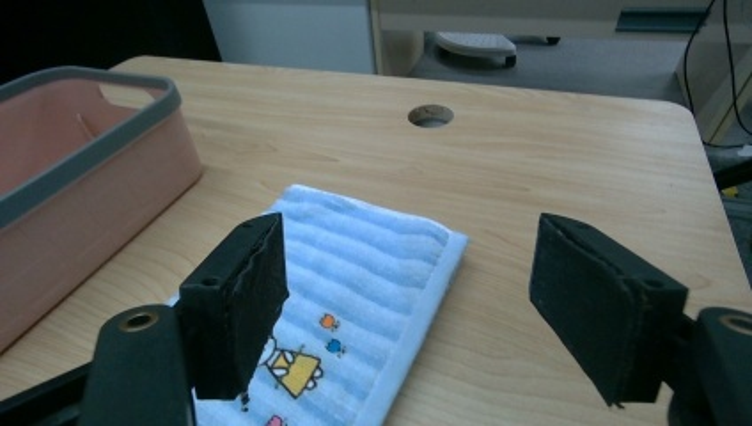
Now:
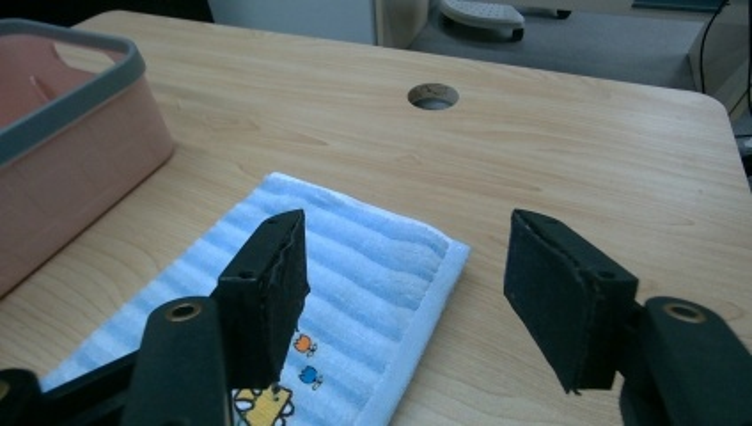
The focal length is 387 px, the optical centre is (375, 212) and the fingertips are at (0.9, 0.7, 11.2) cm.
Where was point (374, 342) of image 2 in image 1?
[388, 317]
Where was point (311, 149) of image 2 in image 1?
[324, 166]
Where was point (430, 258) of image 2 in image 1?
[433, 246]
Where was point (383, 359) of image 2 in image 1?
[397, 329]
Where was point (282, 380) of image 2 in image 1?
[311, 352]
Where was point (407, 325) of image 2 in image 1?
[416, 301]
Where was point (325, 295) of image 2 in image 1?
[344, 282]
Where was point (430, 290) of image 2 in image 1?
[434, 272]
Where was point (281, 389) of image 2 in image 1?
[310, 358]
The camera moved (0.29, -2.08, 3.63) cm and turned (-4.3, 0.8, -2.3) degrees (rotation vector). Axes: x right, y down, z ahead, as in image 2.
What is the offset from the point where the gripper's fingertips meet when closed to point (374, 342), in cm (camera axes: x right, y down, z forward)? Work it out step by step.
Match in image 1: (388, 317)
Lens distortion: small
Corrected for the turn = (388, 317) rotated by (4.3, -0.8, 2.3) degrees = (379, 287)
Parallax in y = 287 - 342 = -55 px
Pixels from centre = 287 - 212 = 75 px
Depth = (focal length * move down - pixels from centre * move ahead) / parallax = (387 * (-2.08) - 75 * 3.63) / (-55) = (-804.96 - 272.25) / (-55) = -1077.21 / (-55) = 19.6 cm
Right of the camera = (x - centre x) * depth / focal length = (374 - 375) * 19.6 / 387 = -0.1 cm
Down from the camera = (y - centre y) * depth / focal length = (342 - 212) * 19.6 / 387 = 6.6 cm
From the fingertips = (right, down, depth) - fingertips = (-0.1, 6.6, 19.6) - (0.9, 0.7, 11.2) = (-1.0, 5.9, 8.4) cm
If I closed now, would that point be between the fingertips? no
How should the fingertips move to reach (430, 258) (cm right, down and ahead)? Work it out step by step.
Match in image 1: (433, 246)
Lens distortion: small
Corrected for the turn = (433, 246) rotated by (4.3, -0.8, 2.3) degrees = (426, 219)
Parallax in y = 219 - 258 = -39 px
Pixels from centre = 219 - 212 = 7 px
Depth = (focal length * move down - pixels from centre * move ahead) / parallax = (387 * (-2.08) - 7 * 3.63) / (-39) = (-804.96 - 25.41) / (-39) = -830.37 / (-39) = 21.3 cm
Right of the camera = (x - centre x) * depth / focal length = (430 - 375) * 21.3 / 387 = 3.0 cm
Down from the camera = (y - centre y) * depth / focal length = (258 - 212) * 21.3 / 387 = 2.5 cm
From the fingertips = (right, down, depth) - fingertips = (3.0, 2.5, 21.3) - (0.9, 0.7, 11.2) = (2.1, 1.8, 10.1) cm
If I closed now, would that point be between the fingertips? no
